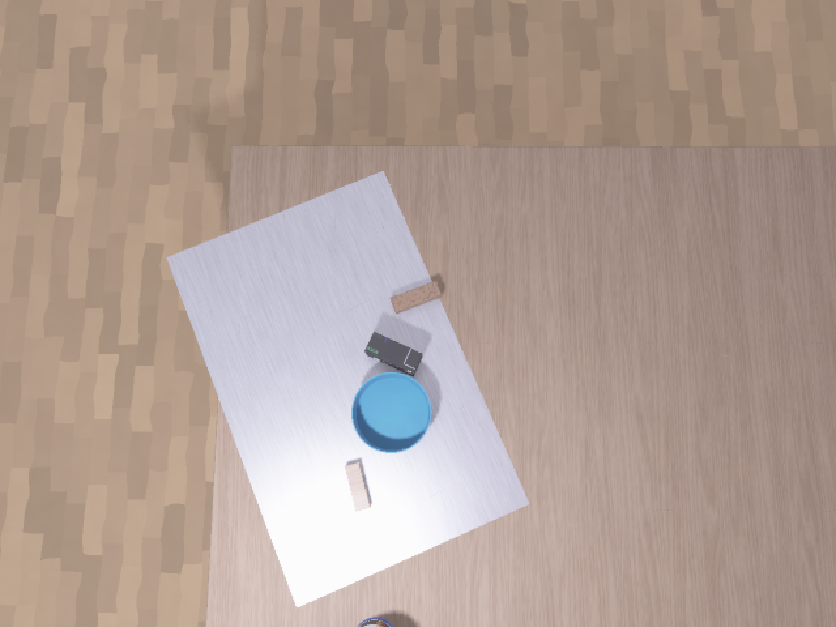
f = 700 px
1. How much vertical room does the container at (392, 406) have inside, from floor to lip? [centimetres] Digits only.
4.4
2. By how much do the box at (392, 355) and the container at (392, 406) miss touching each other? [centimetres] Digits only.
0.6
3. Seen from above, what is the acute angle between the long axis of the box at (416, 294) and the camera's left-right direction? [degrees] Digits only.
21
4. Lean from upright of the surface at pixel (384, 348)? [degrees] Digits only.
90
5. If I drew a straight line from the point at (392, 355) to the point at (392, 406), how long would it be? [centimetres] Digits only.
8.8
